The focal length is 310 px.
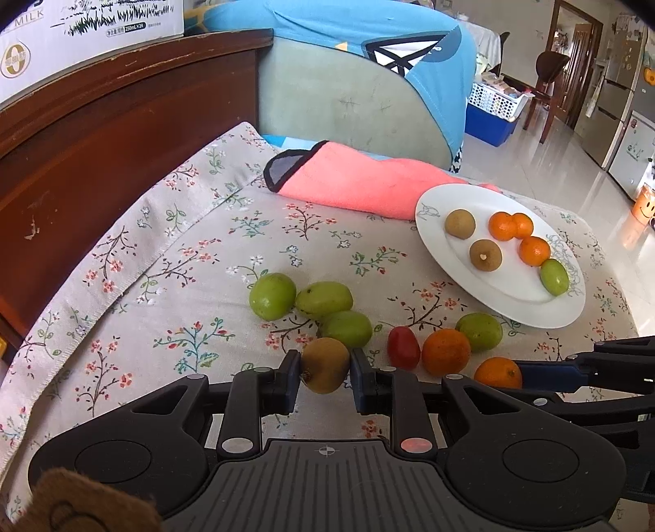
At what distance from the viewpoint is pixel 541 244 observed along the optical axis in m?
0.250

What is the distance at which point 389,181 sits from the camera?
307mm

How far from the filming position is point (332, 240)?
270 mm

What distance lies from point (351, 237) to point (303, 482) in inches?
9.48

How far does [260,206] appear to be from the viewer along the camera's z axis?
0.303m

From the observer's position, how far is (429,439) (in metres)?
0.062

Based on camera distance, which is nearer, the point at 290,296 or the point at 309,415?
the point at 309,415

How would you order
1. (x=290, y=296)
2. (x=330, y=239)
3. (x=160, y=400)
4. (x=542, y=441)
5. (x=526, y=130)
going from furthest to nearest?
(x=526, y=130), (x=330, y=239), (x=290, y=296), (x=160, y=400), (x=542, y=441)

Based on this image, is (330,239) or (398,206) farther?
(398,206)

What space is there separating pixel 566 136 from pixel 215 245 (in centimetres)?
389.2

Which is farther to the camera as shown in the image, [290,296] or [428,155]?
[428,155]

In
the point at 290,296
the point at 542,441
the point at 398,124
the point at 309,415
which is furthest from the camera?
the point at 398,124

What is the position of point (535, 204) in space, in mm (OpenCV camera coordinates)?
(316, -121, 379)

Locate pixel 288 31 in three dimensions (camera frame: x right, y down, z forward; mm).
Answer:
(-59, -370, 334)

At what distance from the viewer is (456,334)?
0.598ft

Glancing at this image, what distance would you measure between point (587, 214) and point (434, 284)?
5.214 ft

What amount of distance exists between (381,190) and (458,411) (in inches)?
10.29

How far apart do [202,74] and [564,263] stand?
0.462m

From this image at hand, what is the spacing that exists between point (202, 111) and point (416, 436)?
379 millimetres

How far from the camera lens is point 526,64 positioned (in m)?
2.506

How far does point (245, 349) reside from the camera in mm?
192

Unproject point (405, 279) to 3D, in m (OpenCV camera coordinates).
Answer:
(0.062, -0.003, 0.242)

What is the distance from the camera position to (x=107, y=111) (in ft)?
0.580
